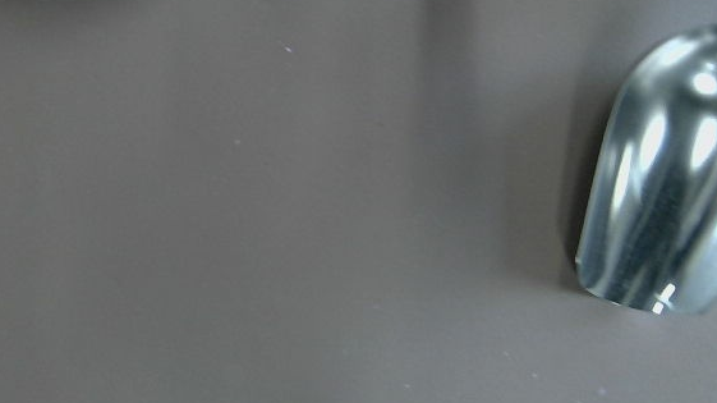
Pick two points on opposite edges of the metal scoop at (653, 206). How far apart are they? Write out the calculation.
Real span ~ 12.9 cm
Opposite edges: (653, 50), (653, 311)
Span in the image = 311 - 50 = 261 px
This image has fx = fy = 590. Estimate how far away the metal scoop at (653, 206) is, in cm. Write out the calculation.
Distance from the camera = focal length * real span / span in the image = 590 * 12.9 / 261 = 29.2 cm
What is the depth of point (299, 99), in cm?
32.1
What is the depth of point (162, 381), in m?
0.314
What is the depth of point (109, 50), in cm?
32.4
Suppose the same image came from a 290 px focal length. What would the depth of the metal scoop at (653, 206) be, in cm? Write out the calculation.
Distance from the camera = focal length * real span / span in the image = 290 * 12.9 / 261 = 14.3 cm
